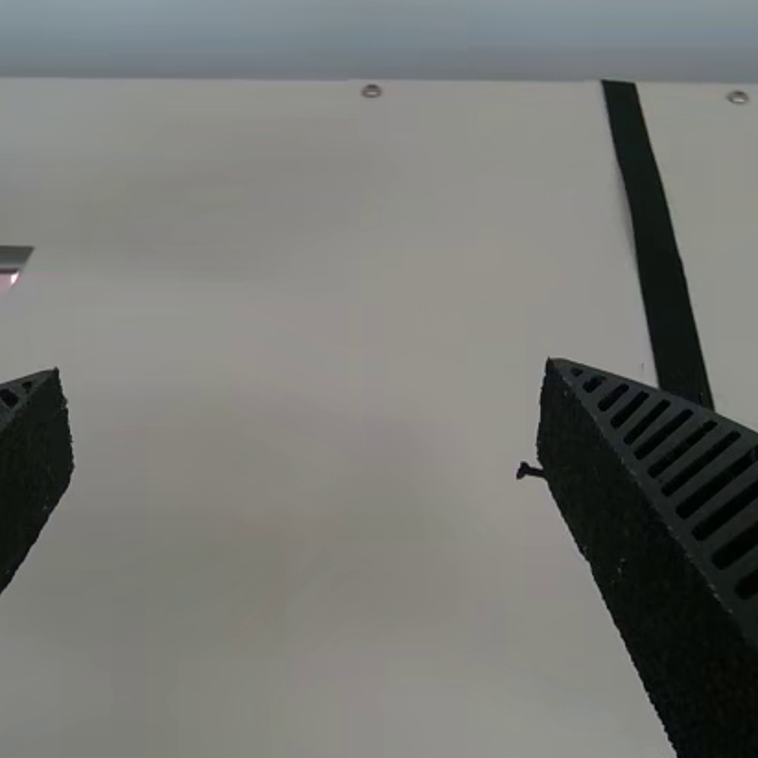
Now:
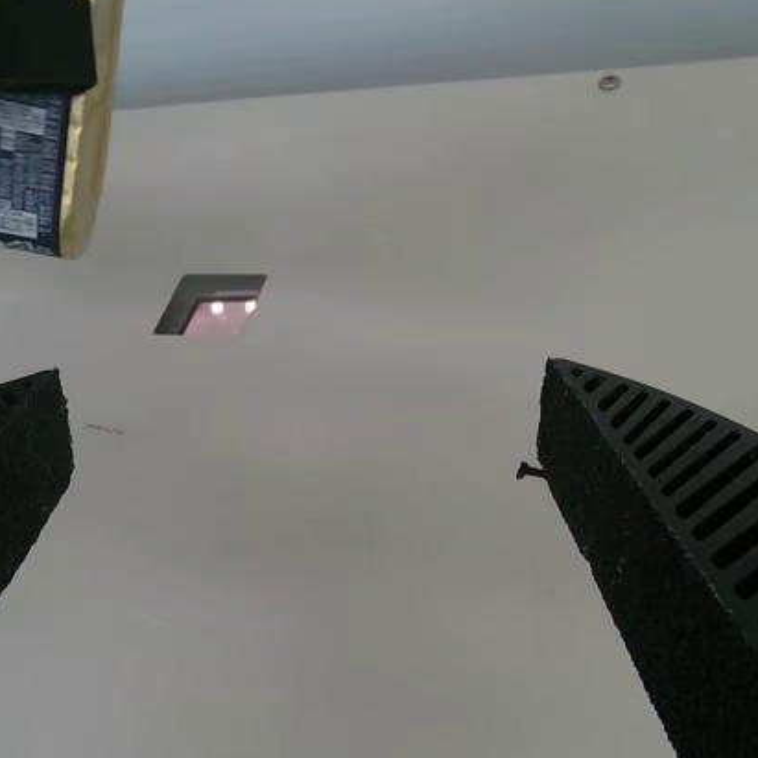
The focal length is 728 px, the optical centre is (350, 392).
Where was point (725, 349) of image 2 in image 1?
[456, 318]
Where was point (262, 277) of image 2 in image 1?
[29, 249]
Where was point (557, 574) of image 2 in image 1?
[304, 514]
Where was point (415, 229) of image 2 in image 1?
[188, 210]
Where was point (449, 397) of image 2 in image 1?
[211, 361]
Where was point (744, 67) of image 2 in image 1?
[483, 88]
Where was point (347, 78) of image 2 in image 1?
[129, 68]
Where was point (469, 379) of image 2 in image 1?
[231, 344]
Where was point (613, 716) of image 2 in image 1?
[348, 633]
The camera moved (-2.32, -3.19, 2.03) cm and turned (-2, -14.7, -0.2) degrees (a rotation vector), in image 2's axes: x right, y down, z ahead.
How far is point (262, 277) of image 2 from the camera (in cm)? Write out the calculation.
Match in image 1: (29, 249)
Lens distortion: small
Corrected for the turn = (29, 249) rotated by (2, 14.7, 0.2) degrees = (233, 233)
Disparity in y = 233 - 277 = -44 px
Pixels from centre = 233 - 392 = -159 px
Depth = (focal length * move down - pixels from centre * move ahead) / disparity = (728 * (-3.19) - (-159) * 2.03) / (-44) = (-2322.32 - (-322.77)) / (-44) = -1999.55 / (-44) = 45.4 cm
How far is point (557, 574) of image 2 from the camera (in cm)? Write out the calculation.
Match in image 1: (304, 514)
Lens distortion: small
Corrected for the turn = (304, 514) rotated by (2, 14.7, 0.2) degrees = (492, 490)
Disparity in y = 490 - 574 = -84 px
Pixels from centre = 490 - 392 = 98 px
Depth = (focal length * move down - pixels from centre * move ahead) / disparity = (728 * (-3.19) - 98 * 2.03) / (-84) = (-2322.32 - 198.94) / (-84) = -2521.26 / (-84) = 30.0 cm
